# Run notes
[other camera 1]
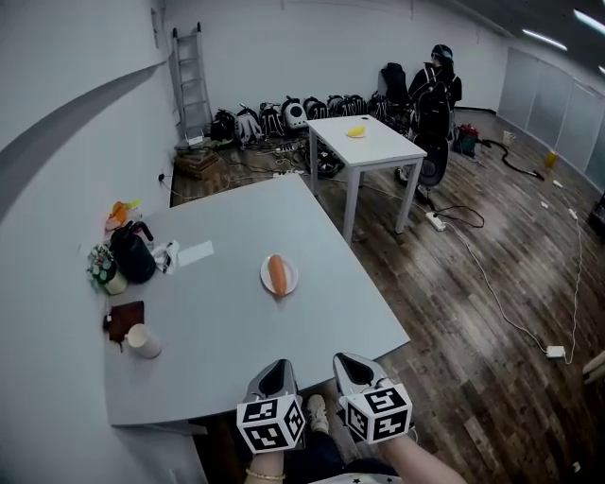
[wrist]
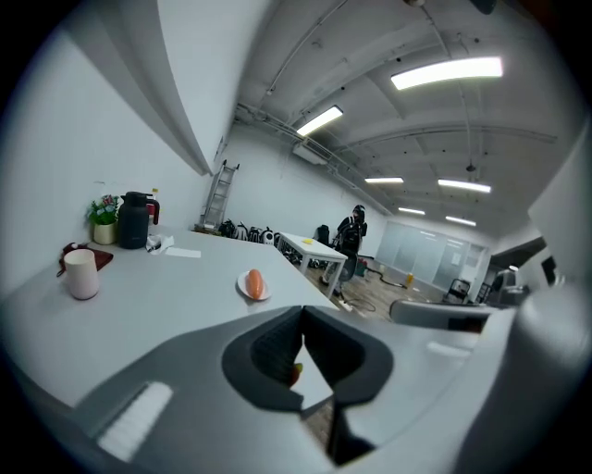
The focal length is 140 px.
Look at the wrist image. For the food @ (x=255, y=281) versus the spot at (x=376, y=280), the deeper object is the spot at (x=376, y=280).
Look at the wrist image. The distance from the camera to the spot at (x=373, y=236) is 22.6 feet.
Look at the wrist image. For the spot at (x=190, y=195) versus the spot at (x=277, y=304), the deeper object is the spot at (x=190, y=195).
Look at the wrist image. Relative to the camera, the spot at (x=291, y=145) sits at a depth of 13.1 feet.
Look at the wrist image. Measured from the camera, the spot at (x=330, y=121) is 9.3 feet away.
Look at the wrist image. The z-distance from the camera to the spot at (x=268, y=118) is 9.2 feet.
